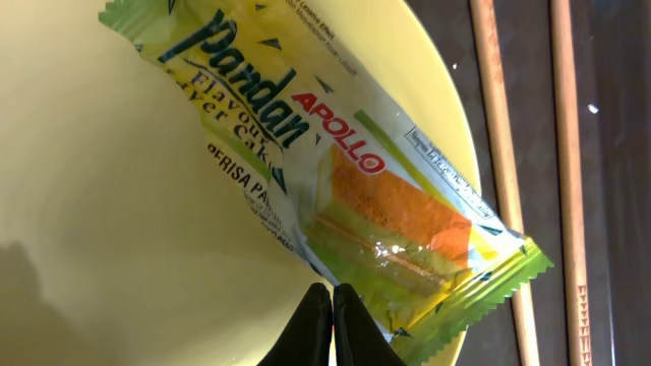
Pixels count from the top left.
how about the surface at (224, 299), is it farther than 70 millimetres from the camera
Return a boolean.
True
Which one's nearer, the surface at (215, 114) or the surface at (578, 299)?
surface at (215, 114)
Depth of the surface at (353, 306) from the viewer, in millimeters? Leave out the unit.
75
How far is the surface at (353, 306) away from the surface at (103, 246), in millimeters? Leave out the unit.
66
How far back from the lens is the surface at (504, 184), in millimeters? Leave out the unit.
132
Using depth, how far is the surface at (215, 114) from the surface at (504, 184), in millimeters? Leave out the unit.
111
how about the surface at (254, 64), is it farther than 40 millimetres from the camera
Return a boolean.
True
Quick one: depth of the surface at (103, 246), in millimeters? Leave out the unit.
86
